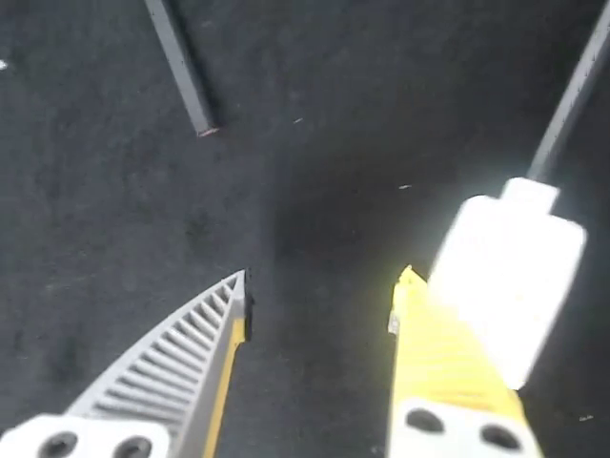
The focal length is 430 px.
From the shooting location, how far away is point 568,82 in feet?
0.379

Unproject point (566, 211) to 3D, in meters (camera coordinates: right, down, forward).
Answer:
(0.077, -0.003, 0.123)

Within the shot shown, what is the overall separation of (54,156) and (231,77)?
0.063 meters

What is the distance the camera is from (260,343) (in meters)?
0.142

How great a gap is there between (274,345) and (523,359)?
0.072m

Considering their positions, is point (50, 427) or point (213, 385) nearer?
point (50, 427)

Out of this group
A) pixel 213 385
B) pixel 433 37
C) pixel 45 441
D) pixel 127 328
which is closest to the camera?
pixel 45 441

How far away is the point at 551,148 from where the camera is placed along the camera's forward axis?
0.387 feet

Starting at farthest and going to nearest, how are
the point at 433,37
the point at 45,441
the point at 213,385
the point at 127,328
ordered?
the point at 127,328 > the point at 433,37 > the point at 213,385 > the point at 45,441

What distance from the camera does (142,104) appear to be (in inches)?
5.16

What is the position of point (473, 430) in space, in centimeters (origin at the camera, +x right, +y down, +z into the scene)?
(3.0, 3.4, 7.2)

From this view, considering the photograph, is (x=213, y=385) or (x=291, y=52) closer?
(x=213, y=385)

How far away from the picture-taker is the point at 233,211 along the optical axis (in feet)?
0.436

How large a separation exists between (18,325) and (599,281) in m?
0.190

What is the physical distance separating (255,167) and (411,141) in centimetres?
4.6

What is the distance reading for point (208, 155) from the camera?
0.130 meters

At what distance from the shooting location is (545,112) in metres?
0.118

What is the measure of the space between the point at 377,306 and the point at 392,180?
0.129 ft

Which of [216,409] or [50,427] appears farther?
[216,409]

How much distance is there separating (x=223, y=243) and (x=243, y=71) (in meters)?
0.052

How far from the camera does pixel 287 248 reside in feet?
0.439

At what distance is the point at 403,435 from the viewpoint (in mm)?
72

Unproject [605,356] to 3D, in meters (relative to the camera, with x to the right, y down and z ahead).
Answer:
(0.094, 0.040, 0.131)
